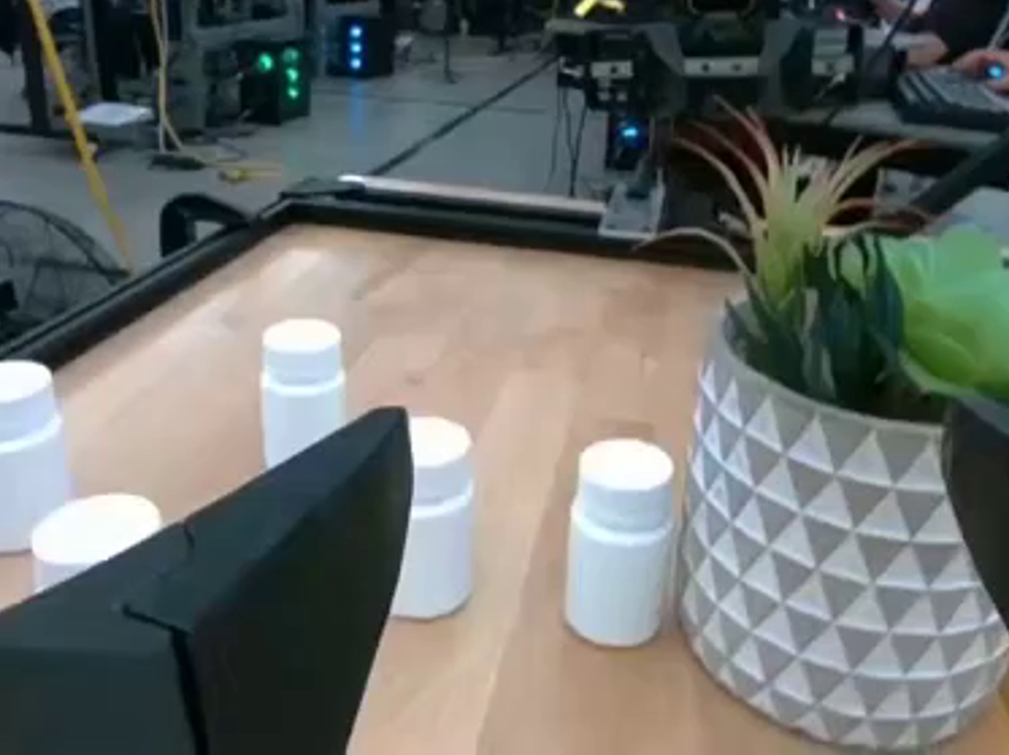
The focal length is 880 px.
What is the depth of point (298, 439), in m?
0.414
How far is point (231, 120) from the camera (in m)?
4.651
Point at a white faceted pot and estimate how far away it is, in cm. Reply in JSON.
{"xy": [845, 631], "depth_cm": 28.2}
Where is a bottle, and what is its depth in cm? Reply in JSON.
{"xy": [304, 339], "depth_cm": 41.0}
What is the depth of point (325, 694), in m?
0.082
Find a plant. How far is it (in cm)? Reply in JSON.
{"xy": [888, 323], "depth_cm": 26.6}
